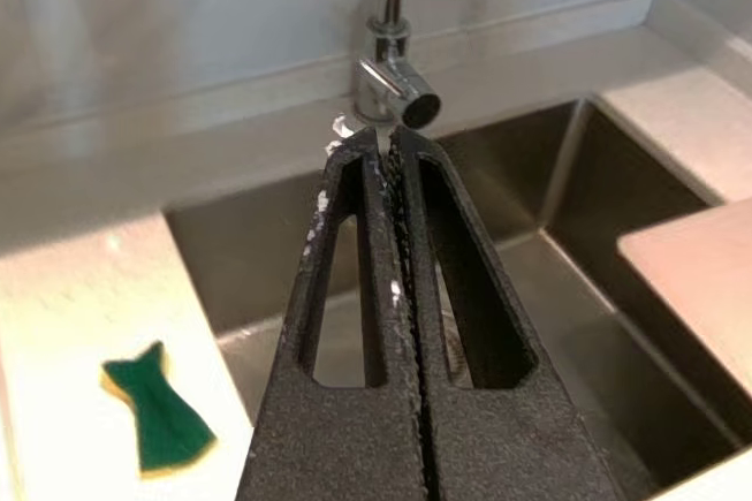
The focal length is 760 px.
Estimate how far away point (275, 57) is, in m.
0.78
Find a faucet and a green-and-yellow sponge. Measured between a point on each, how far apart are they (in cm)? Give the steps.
Faucet: at (393, 93), depth: about 73.7 cm
Green-and-yellow sponge: at (173, 433), depth: about 52.9 cm
Difference across the image: about 31.6 cm
Depth difference = 73.7 - 52.9 = 20.8 cm
Straight-line distance = sqrt(difference across the image^2 + depth difference^2) = sqrt(31.6^2 + 20.8^2) = 37.8 cm
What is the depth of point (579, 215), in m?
0.94
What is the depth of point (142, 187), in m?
0.72
